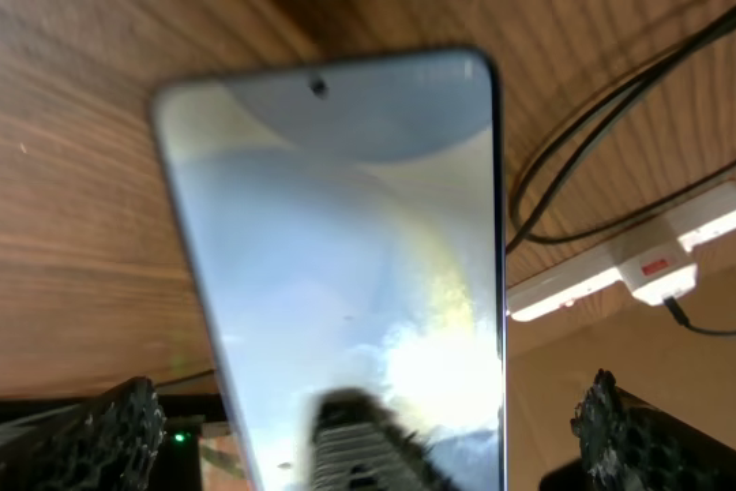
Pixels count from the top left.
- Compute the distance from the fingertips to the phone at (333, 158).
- roughly 0.052 m
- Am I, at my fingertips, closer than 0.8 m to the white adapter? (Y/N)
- Y
